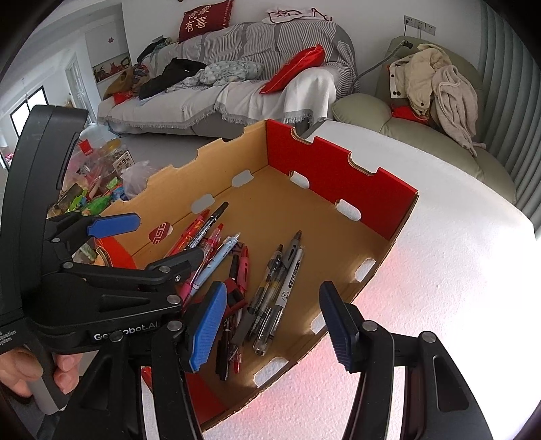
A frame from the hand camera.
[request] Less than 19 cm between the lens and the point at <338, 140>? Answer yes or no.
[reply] no
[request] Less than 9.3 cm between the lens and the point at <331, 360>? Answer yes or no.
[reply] no
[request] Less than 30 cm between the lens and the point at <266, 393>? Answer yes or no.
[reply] yes
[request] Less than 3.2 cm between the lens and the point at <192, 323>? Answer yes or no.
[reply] no
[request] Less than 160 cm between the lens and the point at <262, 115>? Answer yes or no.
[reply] yes
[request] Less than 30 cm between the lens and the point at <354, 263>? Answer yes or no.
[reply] yes
